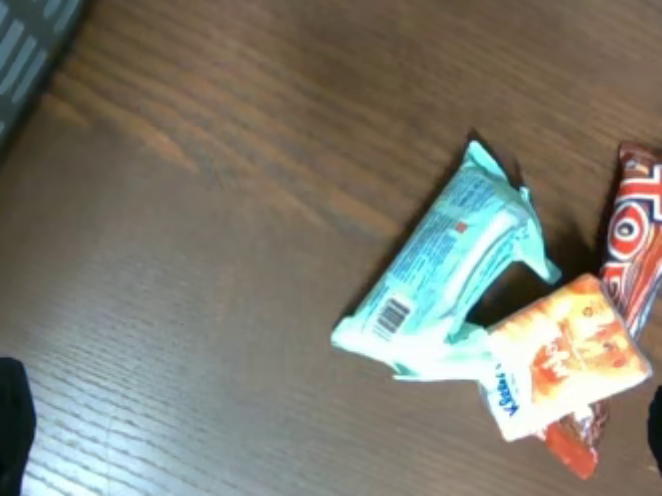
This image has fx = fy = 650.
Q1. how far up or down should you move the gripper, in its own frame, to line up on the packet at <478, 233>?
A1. 95 mm down.

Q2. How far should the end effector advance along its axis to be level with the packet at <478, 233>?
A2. About 198 mm.

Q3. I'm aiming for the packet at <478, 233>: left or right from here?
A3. Right.

